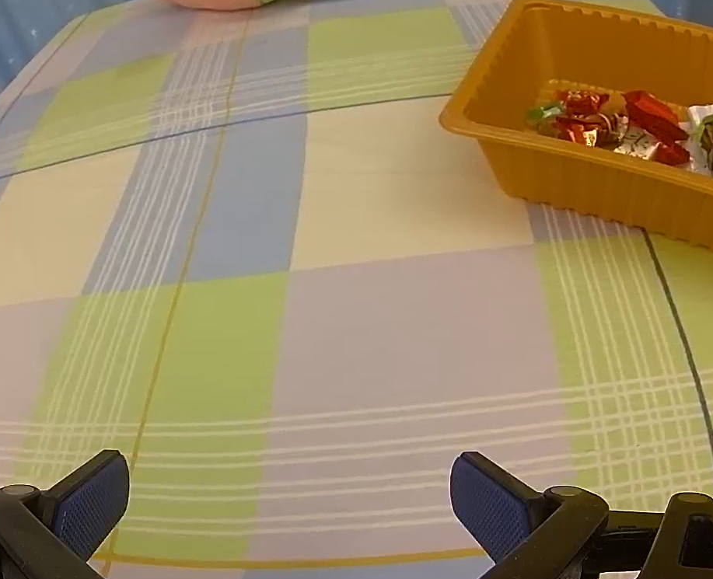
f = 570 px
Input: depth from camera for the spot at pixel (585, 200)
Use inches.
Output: About 13.0 inches.
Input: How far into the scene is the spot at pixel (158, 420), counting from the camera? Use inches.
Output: About 11.6 inches.
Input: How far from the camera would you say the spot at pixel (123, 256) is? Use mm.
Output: About 387 millimetres.
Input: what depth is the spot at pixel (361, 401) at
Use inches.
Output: About 11.3 inches.
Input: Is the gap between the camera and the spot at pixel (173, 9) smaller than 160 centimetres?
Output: Yes.
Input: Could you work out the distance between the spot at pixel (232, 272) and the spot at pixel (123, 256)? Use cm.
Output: About 9.1 centimetres.
